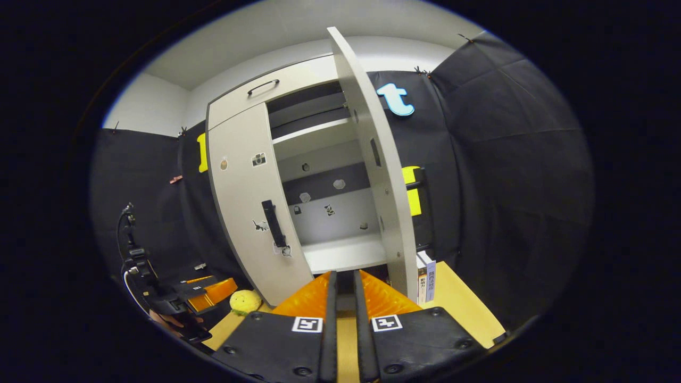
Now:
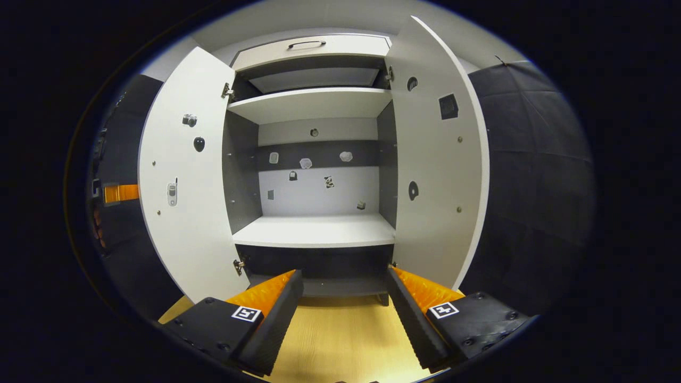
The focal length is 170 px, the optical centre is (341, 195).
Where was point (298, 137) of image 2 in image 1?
[292, 174]
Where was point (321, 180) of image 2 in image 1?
[322, 209]
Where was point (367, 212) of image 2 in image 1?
[370, 231]
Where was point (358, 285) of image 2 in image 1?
hidden
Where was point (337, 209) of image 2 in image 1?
[342, 233]
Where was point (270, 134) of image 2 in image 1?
hidden
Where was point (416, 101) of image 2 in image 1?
[362, 136]
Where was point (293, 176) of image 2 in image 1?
[298, 210]
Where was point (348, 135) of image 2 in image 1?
[337, 163]
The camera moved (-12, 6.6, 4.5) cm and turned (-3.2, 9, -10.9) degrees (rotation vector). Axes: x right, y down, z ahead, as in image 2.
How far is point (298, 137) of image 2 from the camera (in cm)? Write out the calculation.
In image 1: (292, 174)
Lens distortion: too large to triangulate
Estimated depth ~ 61.1 cm
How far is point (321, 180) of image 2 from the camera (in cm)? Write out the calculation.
In image 1: (322, 209)
Lens distortion: small
Corrected for the turn = (322, 209) rotated by (3.2, -9, 10.9) degrees = (293, 193)
Parallax in x = 293 - 321 = -28 px
Pixels from centre = 293 - 341 = -48 px
Depth = (focal length * move right - pixels from centre * move ahead) / parallax = (170 * (-12) - (-48) * 4.5) / (-28) = (-2040 - (-216)) / (-28) = -1824 / (-28) = 65.1 cm
